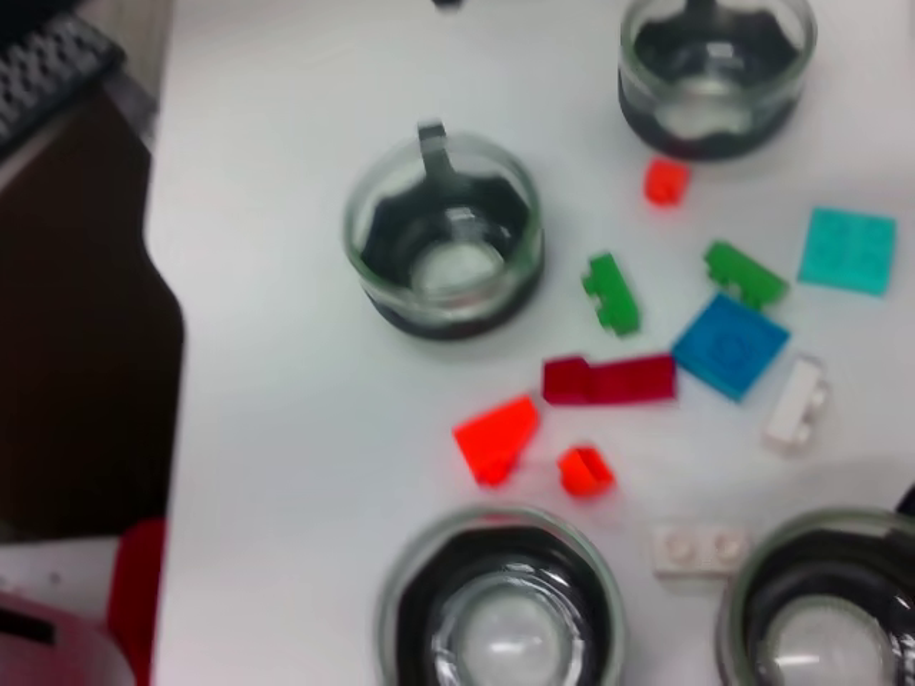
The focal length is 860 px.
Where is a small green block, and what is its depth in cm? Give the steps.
Pixel: (605, 285)
Endpoints: (592, 258), (627, 333)
Size in the image = sqrt((627 - 592)^2 + (333 - 258)^2) = 83 px
Real size ≈ 3.3 cm
Depth = focal length * real size / size in the image = 860 * 3.3 / 83 = 34.2 cm
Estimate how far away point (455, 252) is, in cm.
36.7
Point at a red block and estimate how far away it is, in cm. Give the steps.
Pixel: (668, 177)
Endpoints: (659, 205), (672, 161)
Size in the image = sqrt((672 - 659)^2 + (205 - 161)^2) = 46 px
Real size ≈ 1.9 cm
Depth = focal length * real size / size in the image = 860 * 1.9 / 46 = 35.5 cm
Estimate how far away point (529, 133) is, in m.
0.40
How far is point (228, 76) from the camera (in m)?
0.44
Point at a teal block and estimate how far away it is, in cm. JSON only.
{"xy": [849, 249], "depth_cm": 33.5}
